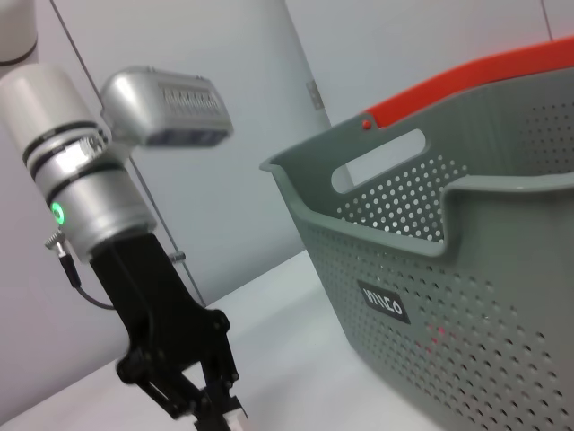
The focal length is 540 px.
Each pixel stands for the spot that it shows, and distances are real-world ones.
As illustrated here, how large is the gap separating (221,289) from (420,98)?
1.481 feet

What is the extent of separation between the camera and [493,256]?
0.229m

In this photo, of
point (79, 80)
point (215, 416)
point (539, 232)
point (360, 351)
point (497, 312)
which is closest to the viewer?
point (539, 232)

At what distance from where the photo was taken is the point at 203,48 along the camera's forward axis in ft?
2.496

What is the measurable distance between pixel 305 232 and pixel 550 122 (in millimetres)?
245

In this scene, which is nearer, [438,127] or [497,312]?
[497,312]

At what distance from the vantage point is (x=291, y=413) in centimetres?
46.5

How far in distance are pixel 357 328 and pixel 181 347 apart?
0.143 meters

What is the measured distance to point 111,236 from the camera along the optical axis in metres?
0.379

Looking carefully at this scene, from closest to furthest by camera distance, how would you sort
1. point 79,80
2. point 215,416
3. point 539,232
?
1. point 539,232
2. point 215,416
3. point 79,80

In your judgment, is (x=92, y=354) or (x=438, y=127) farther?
(x=92, y=354)

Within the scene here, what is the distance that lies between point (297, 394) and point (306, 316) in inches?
5.60

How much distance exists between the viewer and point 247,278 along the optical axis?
0.854 metres

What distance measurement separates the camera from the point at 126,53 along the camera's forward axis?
28.76 inches

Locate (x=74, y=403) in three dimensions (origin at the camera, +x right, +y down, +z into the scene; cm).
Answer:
(-26.1, 22.4, 66.0)

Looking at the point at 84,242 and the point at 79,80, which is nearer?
the point at 84,242

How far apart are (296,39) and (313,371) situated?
19.44 inches

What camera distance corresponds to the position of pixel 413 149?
687 millimetres

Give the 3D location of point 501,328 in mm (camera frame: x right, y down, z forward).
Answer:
(96, 51, 252)

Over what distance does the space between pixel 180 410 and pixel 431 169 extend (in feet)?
1.093

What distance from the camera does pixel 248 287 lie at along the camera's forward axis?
0.777m

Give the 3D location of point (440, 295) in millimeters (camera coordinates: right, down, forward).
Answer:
(77, 40, 281)

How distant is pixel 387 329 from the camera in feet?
1.220
